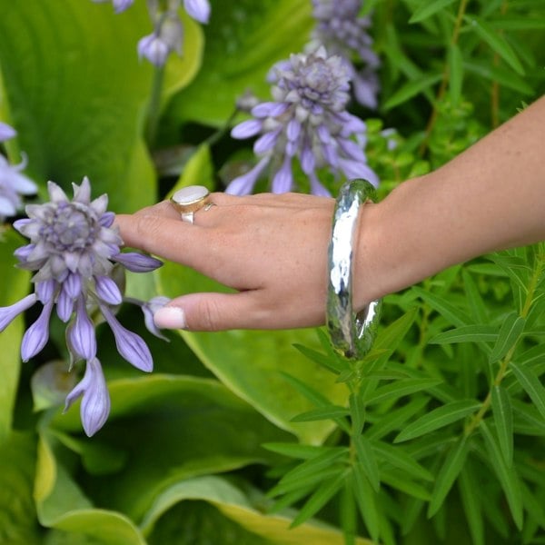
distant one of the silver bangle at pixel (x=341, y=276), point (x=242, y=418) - Point (x=242, y=418)
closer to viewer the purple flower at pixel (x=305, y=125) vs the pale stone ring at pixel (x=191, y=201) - The pale stone ring
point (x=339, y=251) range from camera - 19.4 inches
